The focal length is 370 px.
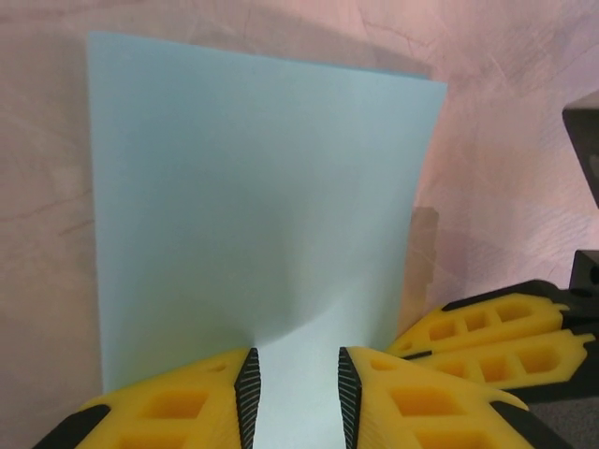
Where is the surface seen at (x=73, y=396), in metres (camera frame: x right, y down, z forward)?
(-0.041, 0.032, 0.068)

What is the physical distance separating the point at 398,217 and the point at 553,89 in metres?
0.11

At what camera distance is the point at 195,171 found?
71mm

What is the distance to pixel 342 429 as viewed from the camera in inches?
5.02

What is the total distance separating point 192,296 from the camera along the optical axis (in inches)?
3.08

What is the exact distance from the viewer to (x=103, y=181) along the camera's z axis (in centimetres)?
6.2

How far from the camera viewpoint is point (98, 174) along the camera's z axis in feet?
0.20

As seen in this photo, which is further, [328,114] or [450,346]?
[450,346]

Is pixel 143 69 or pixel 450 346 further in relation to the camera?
pixel 450 346

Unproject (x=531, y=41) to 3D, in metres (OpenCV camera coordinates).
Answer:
(0.090, -0.070, 0.139)

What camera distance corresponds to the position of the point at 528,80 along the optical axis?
14.6 cm

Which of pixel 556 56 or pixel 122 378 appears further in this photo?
pixel 556 56

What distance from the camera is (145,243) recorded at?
0.07m

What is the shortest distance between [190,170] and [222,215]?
1.2 cm

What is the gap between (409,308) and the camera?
13.4 cm

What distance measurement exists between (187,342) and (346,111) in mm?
66

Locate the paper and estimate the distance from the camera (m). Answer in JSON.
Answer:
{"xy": [253, 187], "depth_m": 0.080}

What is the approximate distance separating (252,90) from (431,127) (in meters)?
0.07
